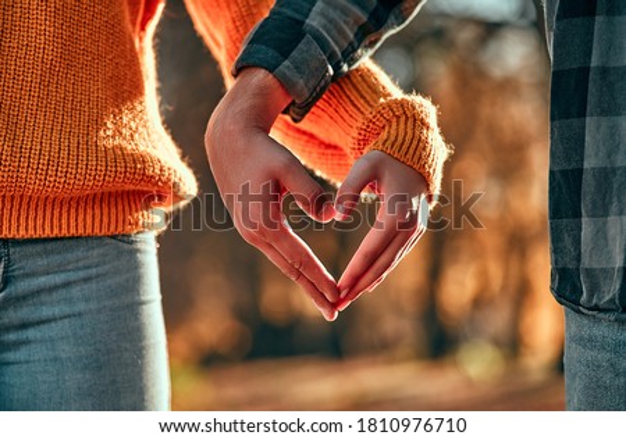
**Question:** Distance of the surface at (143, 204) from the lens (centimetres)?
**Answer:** 114.0

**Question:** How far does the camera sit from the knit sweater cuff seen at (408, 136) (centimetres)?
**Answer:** 102.1

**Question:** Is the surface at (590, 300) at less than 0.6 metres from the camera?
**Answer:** no

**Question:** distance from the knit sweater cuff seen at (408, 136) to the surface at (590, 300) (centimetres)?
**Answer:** 19.9

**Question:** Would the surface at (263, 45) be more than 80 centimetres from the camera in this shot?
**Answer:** yes

